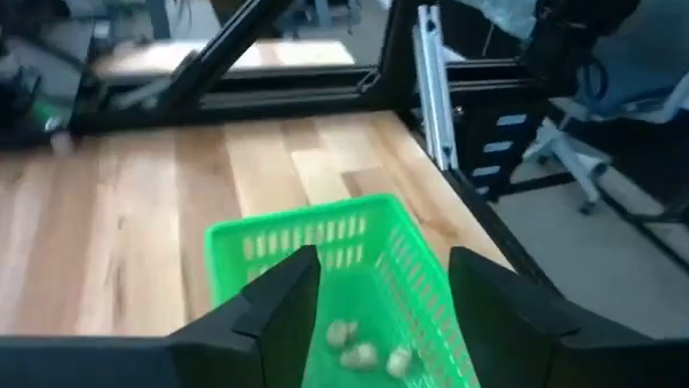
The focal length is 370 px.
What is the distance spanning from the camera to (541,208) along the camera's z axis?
1.667 metres

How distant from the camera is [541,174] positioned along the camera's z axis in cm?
184.6

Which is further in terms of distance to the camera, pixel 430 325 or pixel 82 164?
pixel 82 164

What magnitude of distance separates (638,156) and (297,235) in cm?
206.9

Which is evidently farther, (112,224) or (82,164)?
(82,164)

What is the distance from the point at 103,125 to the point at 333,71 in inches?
9.10

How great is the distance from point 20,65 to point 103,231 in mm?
163

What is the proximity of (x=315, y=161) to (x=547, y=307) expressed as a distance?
28.2cm

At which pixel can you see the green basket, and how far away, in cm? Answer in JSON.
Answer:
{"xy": [283, 239], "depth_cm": 21.9}

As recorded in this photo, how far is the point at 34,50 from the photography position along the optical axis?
0.312m

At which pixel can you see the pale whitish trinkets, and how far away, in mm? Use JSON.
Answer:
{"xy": [358, 357], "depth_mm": 210}

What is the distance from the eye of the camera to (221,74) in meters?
0.331

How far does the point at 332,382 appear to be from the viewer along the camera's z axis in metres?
0.202

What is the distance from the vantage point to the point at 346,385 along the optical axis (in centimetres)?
20.2

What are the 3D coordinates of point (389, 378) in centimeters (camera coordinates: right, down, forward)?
(2.6, 10.5, 20.7)

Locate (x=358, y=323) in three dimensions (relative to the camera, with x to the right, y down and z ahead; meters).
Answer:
(0.009, 0.080, 0.228)

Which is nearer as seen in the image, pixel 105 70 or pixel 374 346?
pixel 374 346

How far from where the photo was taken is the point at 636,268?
146.1 cm

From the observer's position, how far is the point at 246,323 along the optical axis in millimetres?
62
